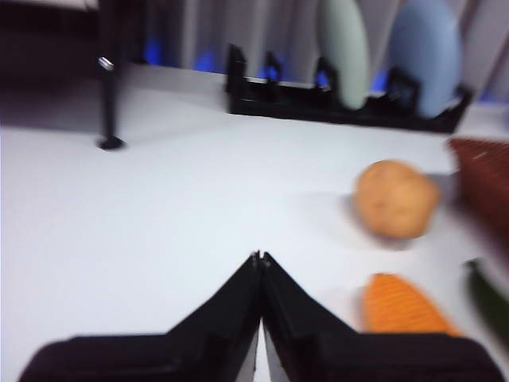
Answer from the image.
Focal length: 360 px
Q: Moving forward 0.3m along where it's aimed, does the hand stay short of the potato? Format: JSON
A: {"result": false}
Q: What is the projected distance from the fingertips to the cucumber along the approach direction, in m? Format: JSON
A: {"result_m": 0.113}
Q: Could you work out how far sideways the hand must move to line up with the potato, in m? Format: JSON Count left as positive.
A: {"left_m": -0.115}
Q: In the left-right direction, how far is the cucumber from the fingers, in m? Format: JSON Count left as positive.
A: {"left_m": -0.176}
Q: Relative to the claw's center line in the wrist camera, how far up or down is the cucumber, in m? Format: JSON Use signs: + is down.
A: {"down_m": 0.107}
